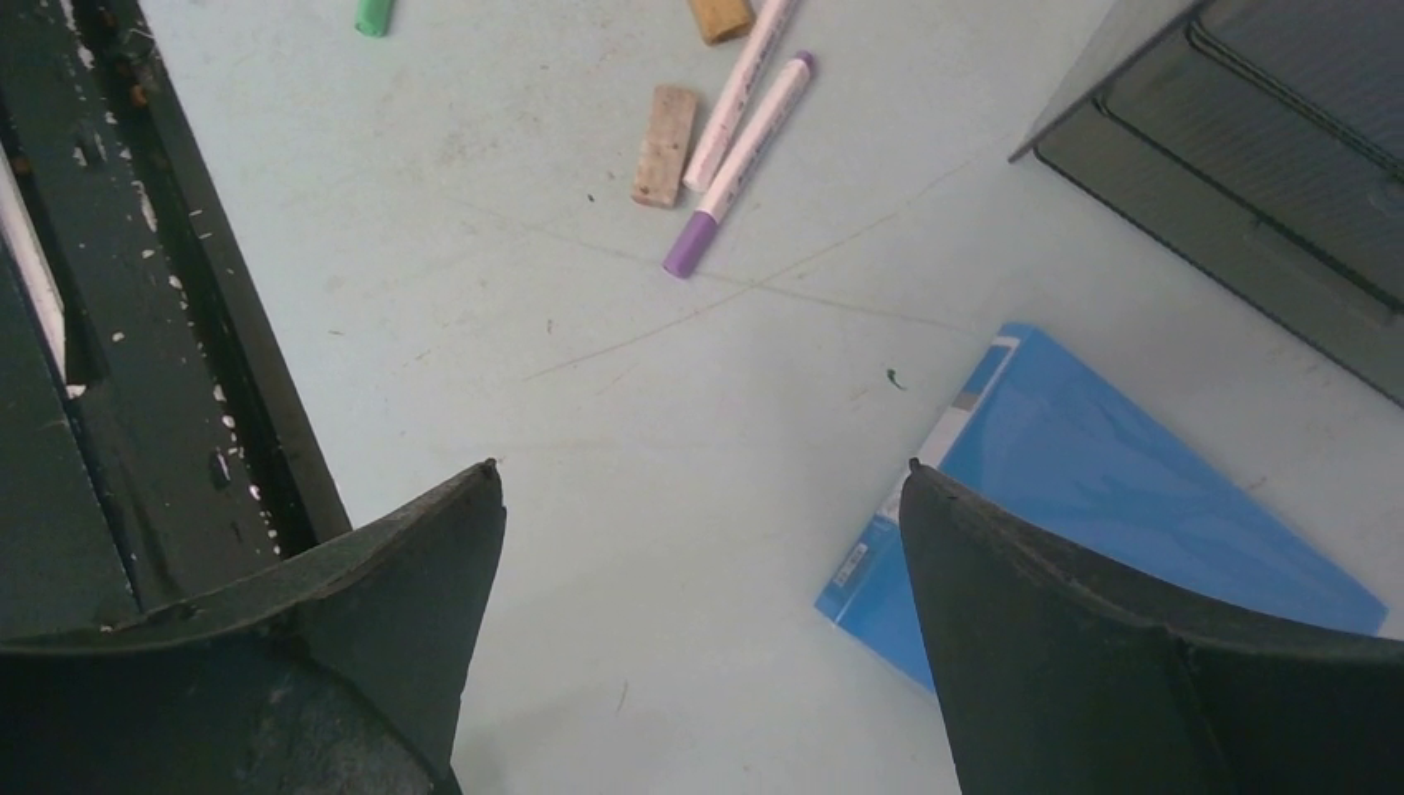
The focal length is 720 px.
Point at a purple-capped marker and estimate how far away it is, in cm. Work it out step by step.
Position in the image: (699, 232)
Edge pixels: (673, 273), (808, 53)
Size in pixels = √((808 − 673)² + (273 − 53)²) = 258 px
Physical size ≈ 12.2 cm
Depth = focal length × physical size / size in pixels = 720 × 12.2 / 258 = 34.0 cm
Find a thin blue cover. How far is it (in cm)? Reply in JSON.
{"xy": [1045, 439], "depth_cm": 31.8}
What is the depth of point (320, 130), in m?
0.33
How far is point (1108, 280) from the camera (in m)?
0.34
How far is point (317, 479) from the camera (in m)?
0.32
